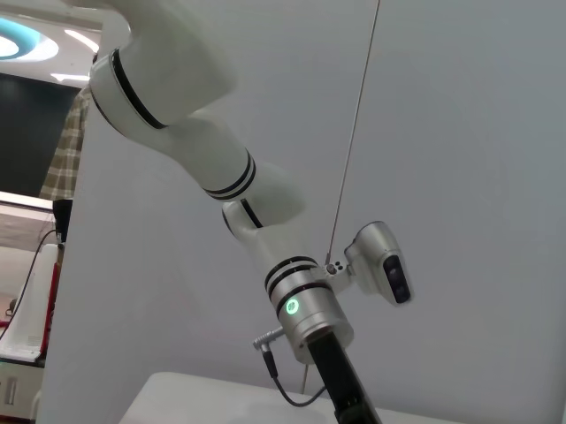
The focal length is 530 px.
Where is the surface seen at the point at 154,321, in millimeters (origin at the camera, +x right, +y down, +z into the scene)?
(-188, 152, 753)

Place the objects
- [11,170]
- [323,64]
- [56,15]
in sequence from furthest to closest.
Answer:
[11,170] > [56,15] > [323,64]

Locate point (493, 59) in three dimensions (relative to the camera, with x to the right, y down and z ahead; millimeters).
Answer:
(279, -210, 736)

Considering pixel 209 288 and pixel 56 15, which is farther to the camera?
pixel 56 15

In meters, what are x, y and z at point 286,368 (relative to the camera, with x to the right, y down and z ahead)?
(-0.003, 0.220, 0.760)

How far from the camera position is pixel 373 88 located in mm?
736

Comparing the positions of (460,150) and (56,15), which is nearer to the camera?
(460,150)

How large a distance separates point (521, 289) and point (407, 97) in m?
0.313

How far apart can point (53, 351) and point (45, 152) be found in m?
3.723

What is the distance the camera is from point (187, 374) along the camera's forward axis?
0.729 m

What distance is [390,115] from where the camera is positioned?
0.739 meters

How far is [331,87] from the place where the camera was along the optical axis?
0.735 meters

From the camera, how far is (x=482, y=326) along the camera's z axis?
762 millimetres

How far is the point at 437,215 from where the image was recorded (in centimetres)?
75.1

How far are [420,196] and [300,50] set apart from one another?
26.0 centimetres

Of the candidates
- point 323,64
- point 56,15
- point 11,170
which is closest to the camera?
point 323,64

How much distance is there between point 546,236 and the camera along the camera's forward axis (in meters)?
0.755

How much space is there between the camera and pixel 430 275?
756 millimetres

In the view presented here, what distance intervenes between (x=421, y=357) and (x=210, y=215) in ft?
1.177

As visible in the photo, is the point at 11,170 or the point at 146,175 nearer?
the point at 146,175

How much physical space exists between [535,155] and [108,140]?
23.13 inches

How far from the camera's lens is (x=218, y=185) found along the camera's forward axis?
0.483 m

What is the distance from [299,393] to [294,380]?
2.0cm
